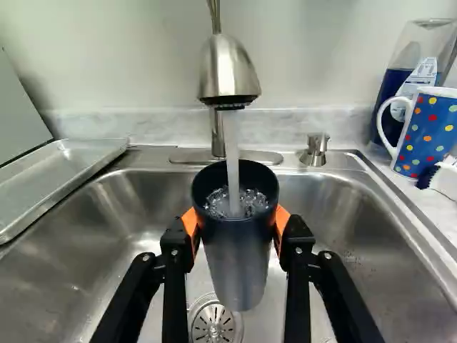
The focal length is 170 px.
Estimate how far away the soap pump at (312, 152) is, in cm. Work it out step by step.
Real size ≈ 6.6 cm
Edges: (311, 165), (316, 133)
Size in the image = √((316 − 311)² + (165 − 133)²) = 32 px
Distance = focal length × real size / size in the image = 170 × 6.6 / 32 = 35.1 cm
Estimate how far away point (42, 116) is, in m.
0.45
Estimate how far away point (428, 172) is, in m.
0.27
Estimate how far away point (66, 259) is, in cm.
27.7
